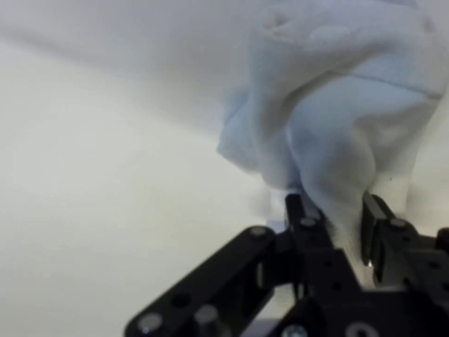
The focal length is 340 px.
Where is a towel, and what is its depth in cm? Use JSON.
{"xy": [333, 108], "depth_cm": 15.3}
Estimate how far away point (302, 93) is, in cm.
15.9
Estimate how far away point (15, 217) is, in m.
0.20
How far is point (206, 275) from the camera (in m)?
0.10
